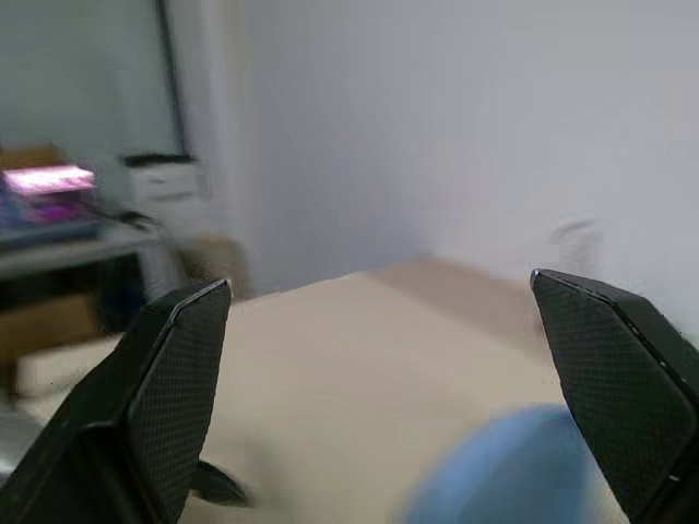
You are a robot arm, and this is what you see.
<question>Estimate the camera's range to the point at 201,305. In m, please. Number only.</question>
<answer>0.080</answer>
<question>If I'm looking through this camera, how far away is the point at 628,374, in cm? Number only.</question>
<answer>6.8</answer>
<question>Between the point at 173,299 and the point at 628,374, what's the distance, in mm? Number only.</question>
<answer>76</answer>
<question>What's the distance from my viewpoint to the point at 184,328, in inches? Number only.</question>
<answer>2.8</answer>
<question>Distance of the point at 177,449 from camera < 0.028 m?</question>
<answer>nope</answer>
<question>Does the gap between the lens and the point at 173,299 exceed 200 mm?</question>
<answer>nope</answer>
